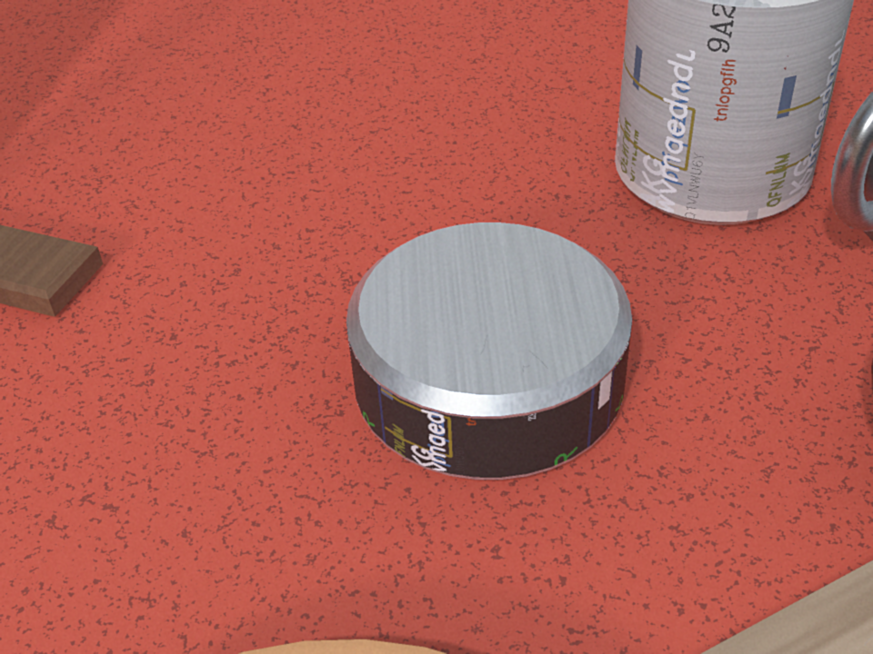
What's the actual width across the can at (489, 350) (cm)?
about 8.0 centimeters
